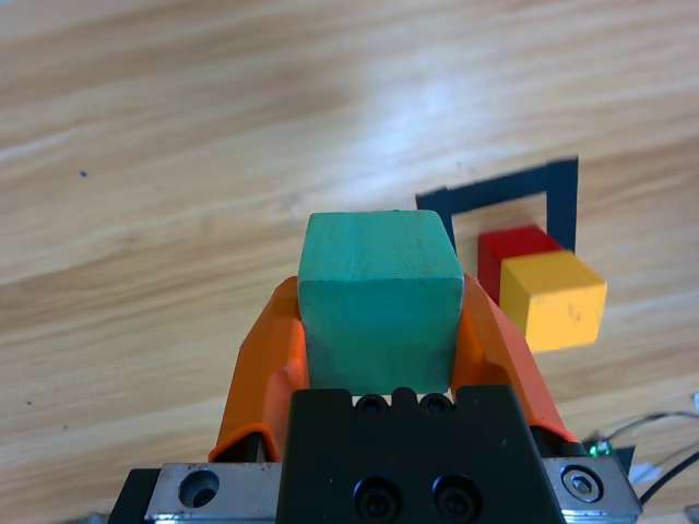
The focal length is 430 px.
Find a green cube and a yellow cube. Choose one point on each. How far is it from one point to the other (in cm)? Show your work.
Green cube: at (379, 300), depth: about 11.1 cm
Yellow cube: at (554, 300), depth: about 21.9 cm
Offset across the image: about 9.8 cm
Depth offset = 21.9 - 11.1 = 10.8 cm
Total distance = sqrt(offset across the image^2 + depth offset^2) = sqrt(9.8^2 + 10.8^2) = 14.6 cm
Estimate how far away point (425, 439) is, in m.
0.071
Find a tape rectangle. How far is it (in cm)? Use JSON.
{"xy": [559, 193], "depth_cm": 27.6}
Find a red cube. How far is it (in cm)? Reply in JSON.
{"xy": [512, 249], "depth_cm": 26.3}
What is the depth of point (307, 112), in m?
0.242
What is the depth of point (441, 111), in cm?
24.7
